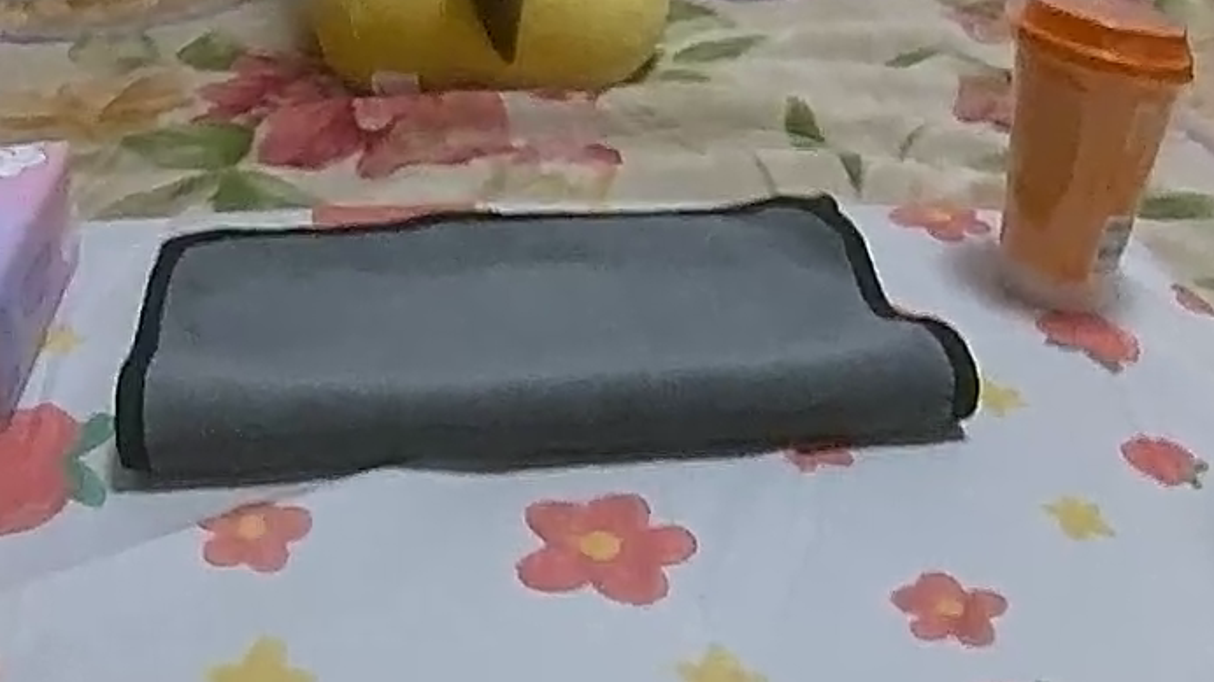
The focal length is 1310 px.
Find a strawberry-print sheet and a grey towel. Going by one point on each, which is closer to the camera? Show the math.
Strawberry-print sheet: pixel (483, 667), depth ≈ 35.7 cm
Grey towel: pixel (544, 332), depth ≈ 48.4 cm
Depths: 35.7 < 48.4
Closer: strawberry-print sheet
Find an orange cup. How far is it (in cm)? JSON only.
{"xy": [1088, 148], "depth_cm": 50.2}
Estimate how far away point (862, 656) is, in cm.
36.1
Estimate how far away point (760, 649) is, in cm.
36.4
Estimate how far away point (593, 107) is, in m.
0.764
